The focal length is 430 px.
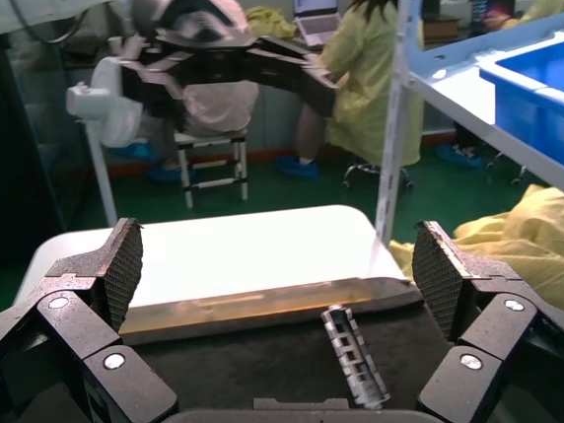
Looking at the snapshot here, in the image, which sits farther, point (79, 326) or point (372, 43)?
point (372, 43)

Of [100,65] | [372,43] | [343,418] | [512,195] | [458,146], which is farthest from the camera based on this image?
[458,146]

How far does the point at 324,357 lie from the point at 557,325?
0.436 metres

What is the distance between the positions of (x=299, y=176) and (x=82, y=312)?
8.510 feet

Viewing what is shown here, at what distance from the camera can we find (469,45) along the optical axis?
2.091ft

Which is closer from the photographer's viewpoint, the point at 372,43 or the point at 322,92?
the point at 322,92

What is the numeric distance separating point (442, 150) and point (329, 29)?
1055 millimetres

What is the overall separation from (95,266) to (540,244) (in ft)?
2.357

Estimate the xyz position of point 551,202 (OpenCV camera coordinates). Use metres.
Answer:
(0.437, -0.015, 0.724)

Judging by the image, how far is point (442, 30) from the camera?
253.3 cm

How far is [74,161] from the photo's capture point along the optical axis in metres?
2.214

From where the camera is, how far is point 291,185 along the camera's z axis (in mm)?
2575

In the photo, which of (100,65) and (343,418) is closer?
(343,418)

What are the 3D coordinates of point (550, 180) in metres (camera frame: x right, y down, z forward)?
(0.230, -0.026, 0.382)

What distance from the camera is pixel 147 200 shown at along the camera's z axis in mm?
2436

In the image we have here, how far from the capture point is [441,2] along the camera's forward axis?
2.781 meters

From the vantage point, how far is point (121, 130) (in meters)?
1.603

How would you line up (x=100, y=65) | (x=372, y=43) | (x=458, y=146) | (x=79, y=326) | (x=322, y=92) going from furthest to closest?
(x=458, y=146), (x=372, y=43), (x=100, y=65), (x=322, y=92), (x=79, y=326)

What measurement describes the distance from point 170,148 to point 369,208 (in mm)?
1158

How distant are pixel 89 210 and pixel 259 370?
82.36 inches

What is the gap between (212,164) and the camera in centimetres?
243.6

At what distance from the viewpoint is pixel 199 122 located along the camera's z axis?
2013 millimetres

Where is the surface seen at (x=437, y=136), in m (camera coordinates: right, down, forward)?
(1.051, -0.511, 2.989)
